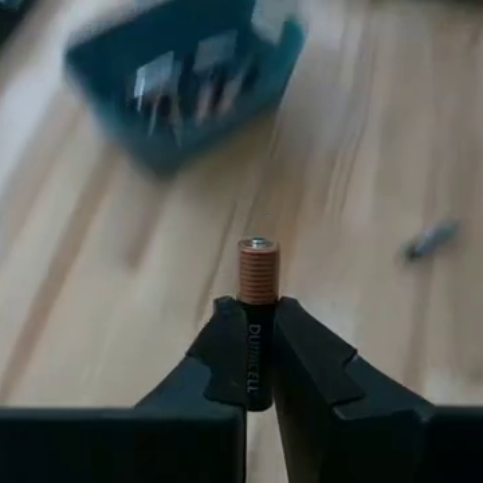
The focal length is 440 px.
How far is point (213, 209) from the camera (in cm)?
29.5
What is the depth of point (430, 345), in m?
0.252
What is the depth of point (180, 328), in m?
0.259
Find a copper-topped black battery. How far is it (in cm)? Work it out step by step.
Pixel: (256, 248)
Endpoints: (255, 410), (260, 238)
Apparent size = √((260 − 255)² + (410 − 238)²) = 172 px
Physical size ≈ 3.8 cm
Depth = focal length × physical size ÷ apparent size = 440 × 3.8 ÷ 172 = 9.7 cm
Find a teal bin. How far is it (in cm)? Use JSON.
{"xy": [173, 24], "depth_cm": 33.2}
